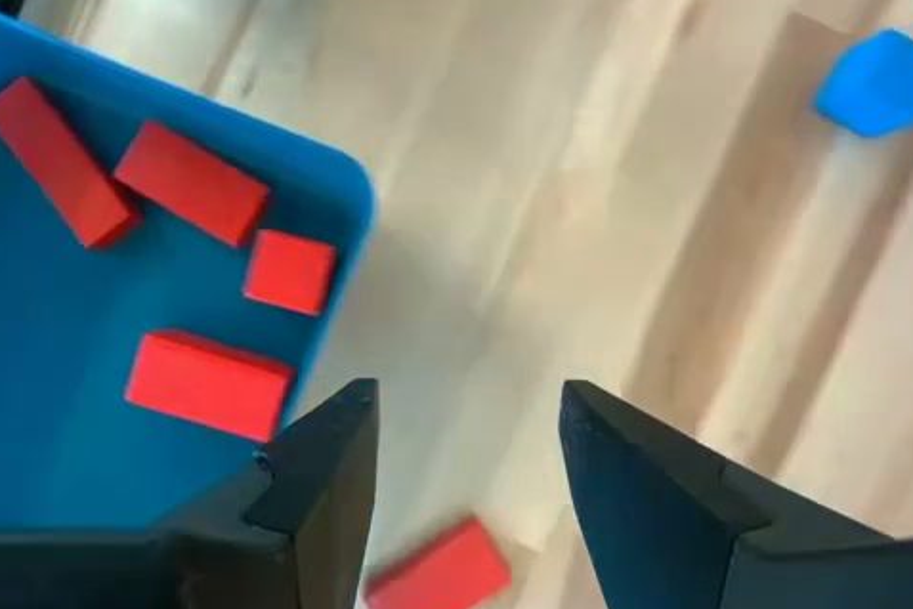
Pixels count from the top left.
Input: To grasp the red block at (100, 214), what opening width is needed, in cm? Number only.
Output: 2.3
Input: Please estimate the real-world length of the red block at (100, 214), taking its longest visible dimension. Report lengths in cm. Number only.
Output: 7.7
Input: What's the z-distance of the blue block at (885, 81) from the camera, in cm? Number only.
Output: 25.3
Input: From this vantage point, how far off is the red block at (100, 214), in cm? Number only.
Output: 25.8
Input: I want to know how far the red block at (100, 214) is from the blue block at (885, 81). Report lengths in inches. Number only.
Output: 13.1
